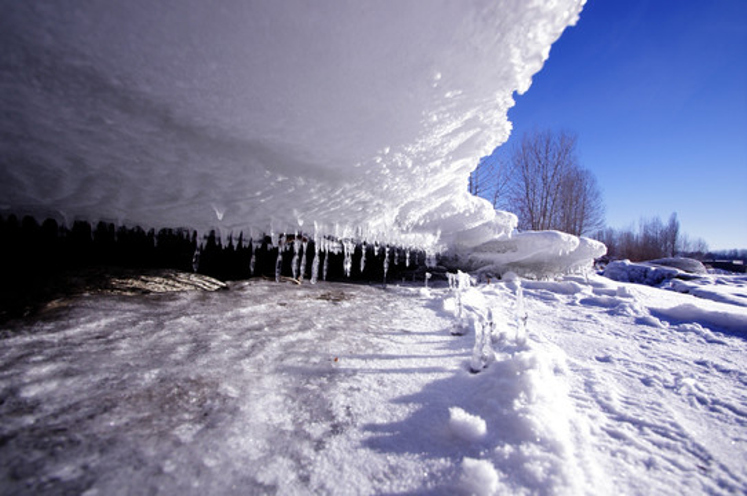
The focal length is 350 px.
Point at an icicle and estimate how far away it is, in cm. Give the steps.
Position in the image: (520, 316)
Opposite edges: (518, 280), (521, 345)
Size in pixels = √((521 − 518)² + (345 − 280)²) = 65 px
Real size ≈ 15.0 cm
Depth = focal length × real size / size in pixels = 350 × 15.0 / 65 = 80.8 cm
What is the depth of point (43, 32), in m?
0.552
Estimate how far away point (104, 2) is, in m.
0.527
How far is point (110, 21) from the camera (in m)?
0.547
